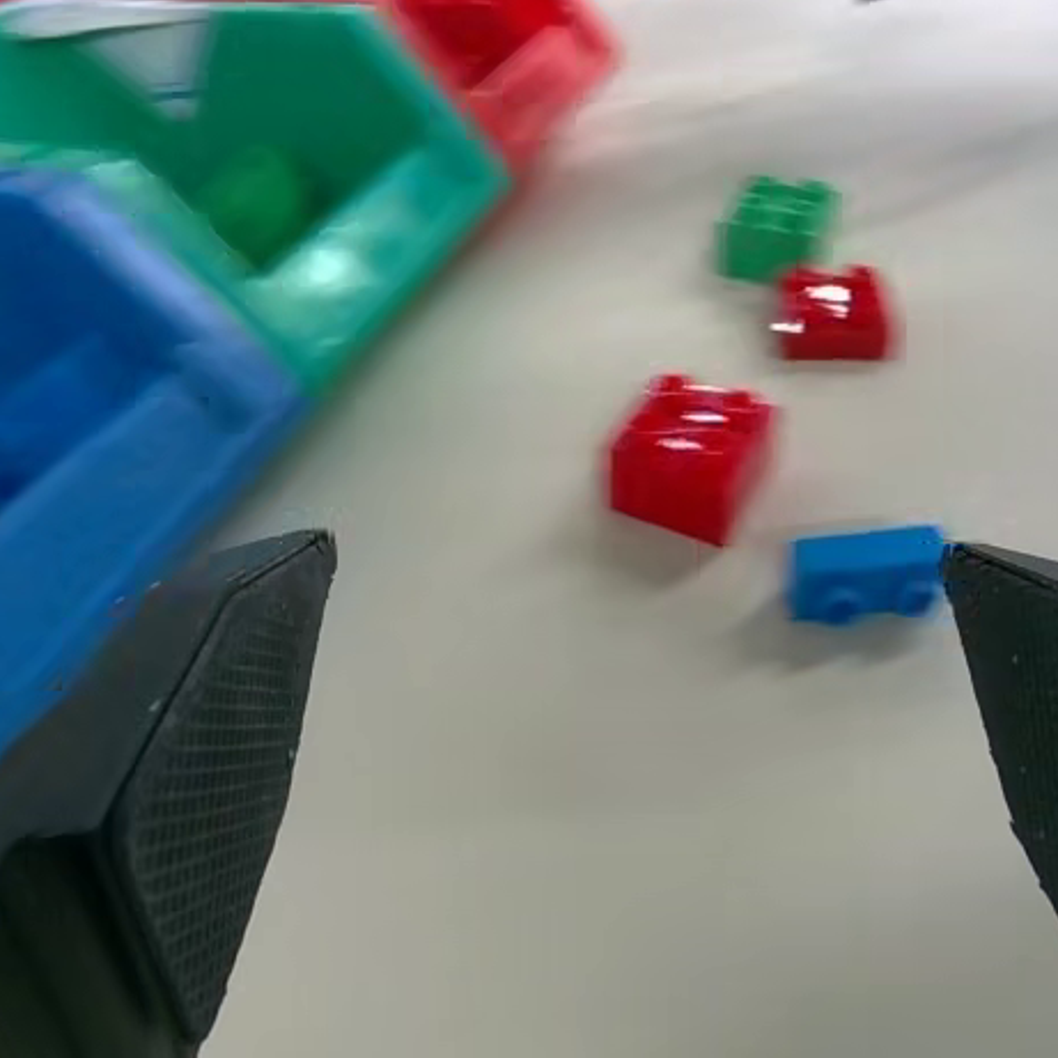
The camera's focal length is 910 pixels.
(1) In this picture, how far from the camera is the red block seen at 691,450? Roughly is fine.
Solution: Roughly 8 in.
(2) Measured side to side, is the red block seen at 691,450 larger than 1 in? (yes/no)
Solution: Yes.
